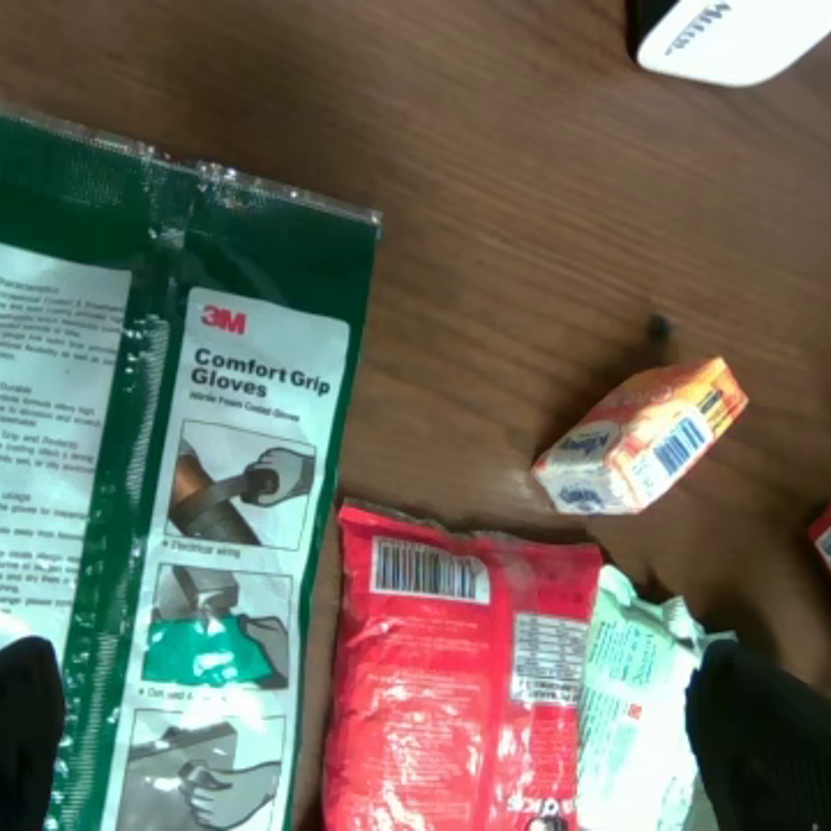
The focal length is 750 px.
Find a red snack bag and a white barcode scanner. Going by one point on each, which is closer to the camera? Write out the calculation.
Red snack bag: pixel (460, 661), depth ~ 26.1 cm
White barcode scanner: pixel (725, 42), depth ~ 33.5 cm
Depths: 26.1 < 33.5
Closer: red snack bag
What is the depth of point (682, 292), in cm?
35.8
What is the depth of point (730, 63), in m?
0.353
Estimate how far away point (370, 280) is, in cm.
29.9
